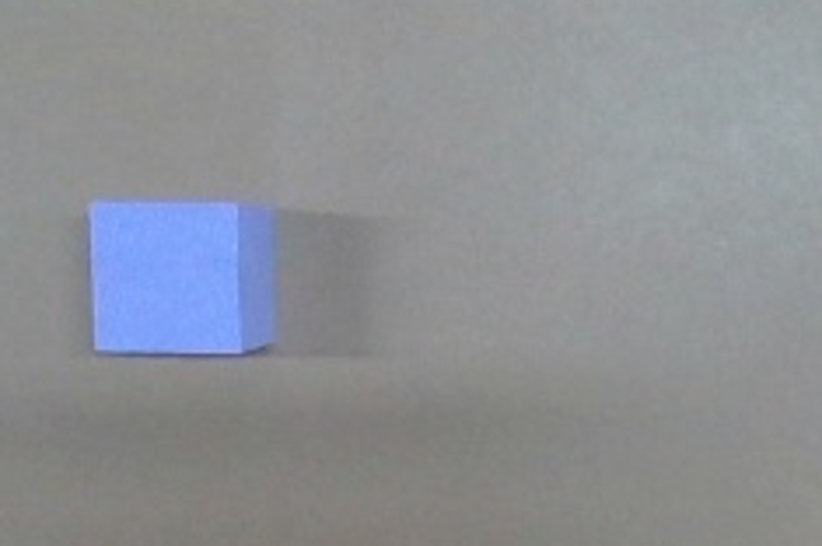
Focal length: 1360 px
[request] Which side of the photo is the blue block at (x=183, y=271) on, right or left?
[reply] left
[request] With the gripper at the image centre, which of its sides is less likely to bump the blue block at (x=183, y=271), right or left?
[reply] right
